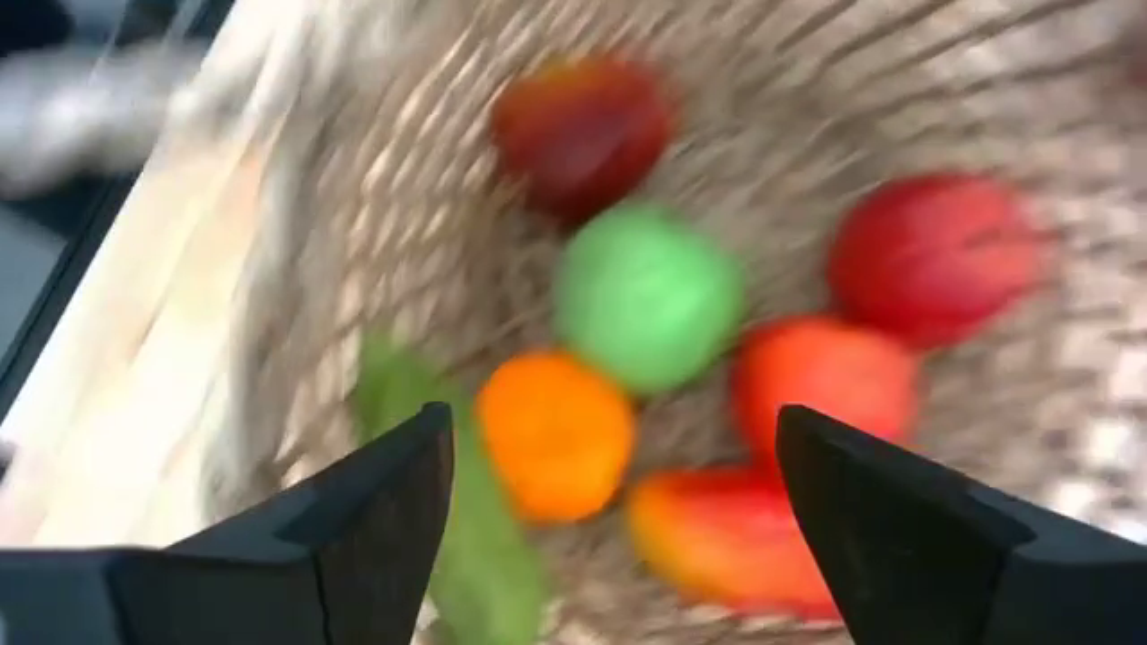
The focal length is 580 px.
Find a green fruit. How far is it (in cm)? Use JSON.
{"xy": [651, 283], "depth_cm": 23.0}
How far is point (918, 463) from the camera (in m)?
0.080
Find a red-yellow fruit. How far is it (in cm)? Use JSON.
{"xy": [719, 540], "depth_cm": 23.7}
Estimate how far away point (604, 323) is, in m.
0.235
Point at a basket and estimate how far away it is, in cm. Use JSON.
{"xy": [846, 92], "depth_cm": 30.5}
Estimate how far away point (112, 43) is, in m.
0.340
